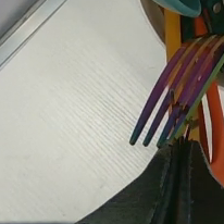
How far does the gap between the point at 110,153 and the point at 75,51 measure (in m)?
0.081

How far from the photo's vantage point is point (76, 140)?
1.119ft

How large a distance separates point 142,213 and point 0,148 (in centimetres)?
28.6

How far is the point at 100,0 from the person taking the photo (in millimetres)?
316

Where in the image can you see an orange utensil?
(216, 144)

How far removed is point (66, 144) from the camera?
13.52 inches

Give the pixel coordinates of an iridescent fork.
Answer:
[183,78]

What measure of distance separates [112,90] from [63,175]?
0.257 ft

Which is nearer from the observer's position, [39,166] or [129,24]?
[129,24]

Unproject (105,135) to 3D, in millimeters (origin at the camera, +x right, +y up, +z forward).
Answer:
(-4, -18, 335)

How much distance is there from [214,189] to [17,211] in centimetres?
29.1

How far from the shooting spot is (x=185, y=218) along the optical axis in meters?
0.080

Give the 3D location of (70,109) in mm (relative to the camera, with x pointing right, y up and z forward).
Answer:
(-30, 2, 337)

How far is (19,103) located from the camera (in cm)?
34.7

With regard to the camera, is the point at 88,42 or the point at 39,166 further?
the point at 39,166

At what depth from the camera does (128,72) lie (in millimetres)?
321

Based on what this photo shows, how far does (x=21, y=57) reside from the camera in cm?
33.9

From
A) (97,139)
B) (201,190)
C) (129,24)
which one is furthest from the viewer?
(97,139)

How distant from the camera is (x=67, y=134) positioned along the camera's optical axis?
342 millimetres
